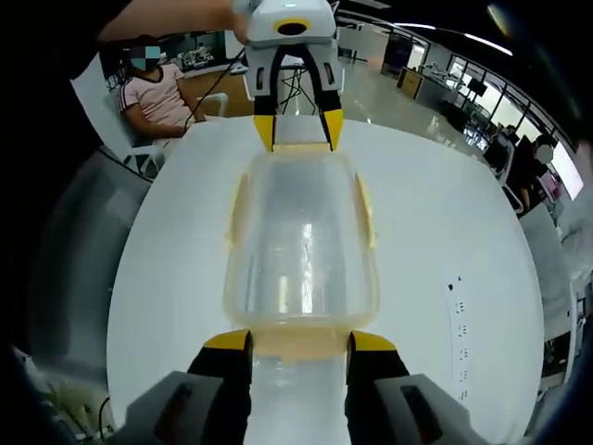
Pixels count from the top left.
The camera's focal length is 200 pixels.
(1) point (327, 368) further than 46 cm from cam
Return a boolean.
Solution: false
(2) Please compute the straight-line distance between point (189, 269) and the table at (167, 278).
Solution: 4.1 cm
(3) whats closer to the camera the table at (167, 278) or point (296, 297)
Solution: point (296, 297)
(4) Give me the range from the camera to point (193, 312).
Solution: 21.8 cm
(5) How far off is point (296, 297) from point (174, 250)?
Solution: 20.6 cm
(6) Compared to point (209, 344), how much farther from the lens is point (174, 250)?
Solution: 17.9 cm
(7) Check which of point (189, 269) and point (167, 200) is farther from the camera.
Solution: point (167, 200)
